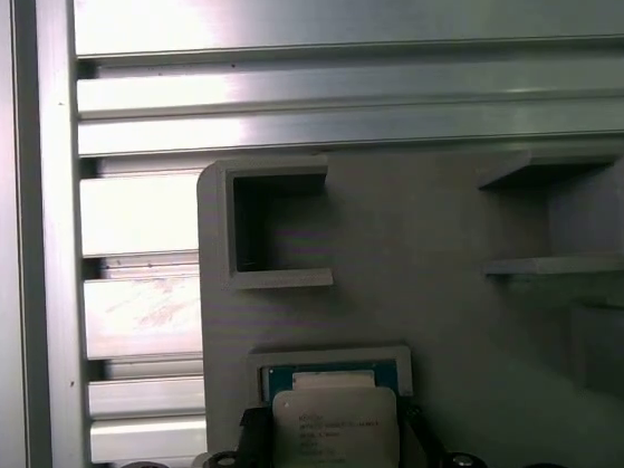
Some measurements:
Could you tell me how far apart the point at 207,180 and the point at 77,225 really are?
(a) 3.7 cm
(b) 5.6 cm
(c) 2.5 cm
b
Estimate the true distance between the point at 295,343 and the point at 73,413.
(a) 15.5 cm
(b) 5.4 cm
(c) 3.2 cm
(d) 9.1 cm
d
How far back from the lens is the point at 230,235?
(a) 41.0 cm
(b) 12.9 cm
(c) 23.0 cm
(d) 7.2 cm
b
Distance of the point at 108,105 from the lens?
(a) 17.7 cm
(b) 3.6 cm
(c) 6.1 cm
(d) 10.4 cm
a
